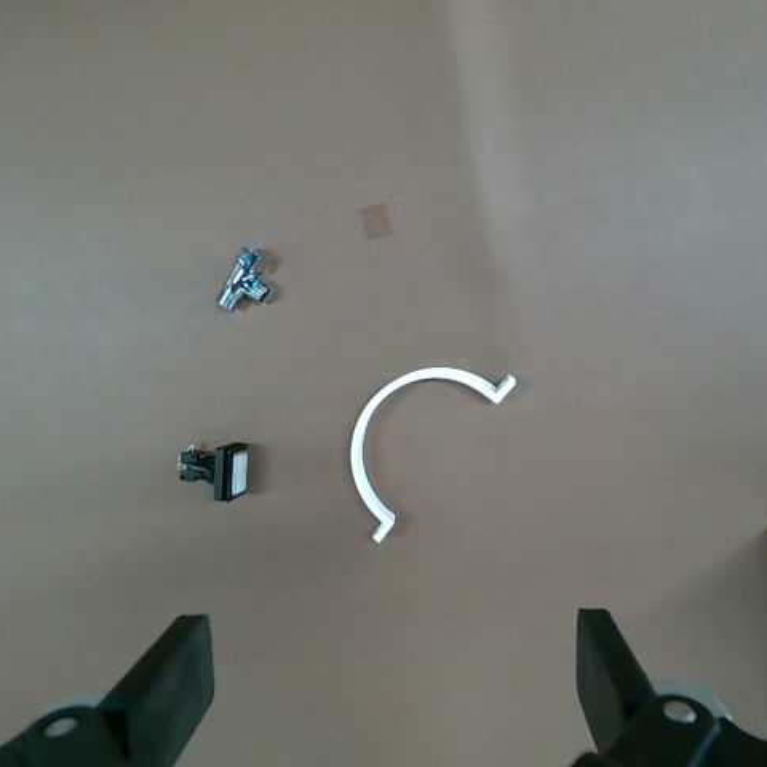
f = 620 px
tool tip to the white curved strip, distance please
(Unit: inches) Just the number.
16.6
